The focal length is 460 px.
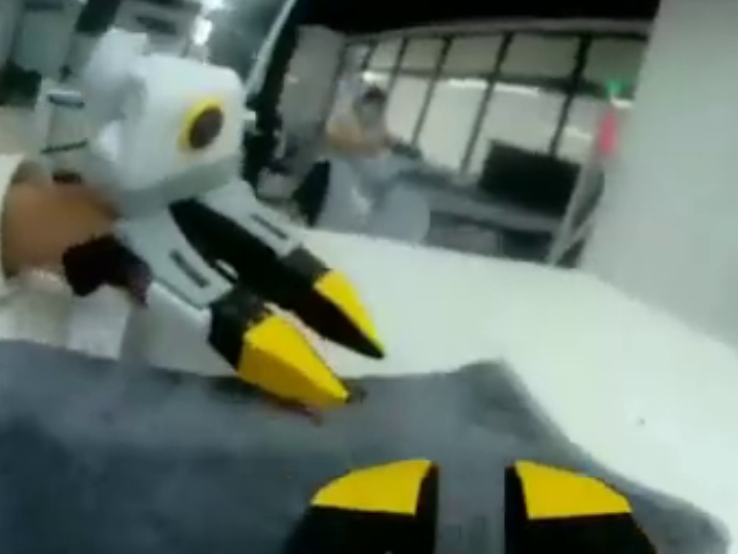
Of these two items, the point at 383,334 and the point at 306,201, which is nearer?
the point at 383,334

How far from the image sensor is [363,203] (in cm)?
252.6

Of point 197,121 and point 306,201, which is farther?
point 306,201

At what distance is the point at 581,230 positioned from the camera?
8.344 feet

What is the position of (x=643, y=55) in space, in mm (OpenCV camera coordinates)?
(2076, -1752, 2856)

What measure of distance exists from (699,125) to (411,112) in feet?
12.175

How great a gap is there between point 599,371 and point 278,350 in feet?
1.158

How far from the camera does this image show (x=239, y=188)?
257 mm

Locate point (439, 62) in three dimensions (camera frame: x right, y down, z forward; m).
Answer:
(0.753, -2.503, 4.946)

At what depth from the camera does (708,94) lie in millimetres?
1957

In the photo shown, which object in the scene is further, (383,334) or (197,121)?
(383,334)

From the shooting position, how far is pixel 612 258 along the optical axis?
248.6 cm

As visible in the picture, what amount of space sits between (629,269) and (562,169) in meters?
1.119

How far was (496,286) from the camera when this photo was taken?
0.647 m

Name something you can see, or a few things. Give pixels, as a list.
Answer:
- towel (16, 474)

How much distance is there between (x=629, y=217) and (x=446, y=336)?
247.9cm

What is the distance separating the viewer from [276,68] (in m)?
0.665

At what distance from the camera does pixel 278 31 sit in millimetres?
489
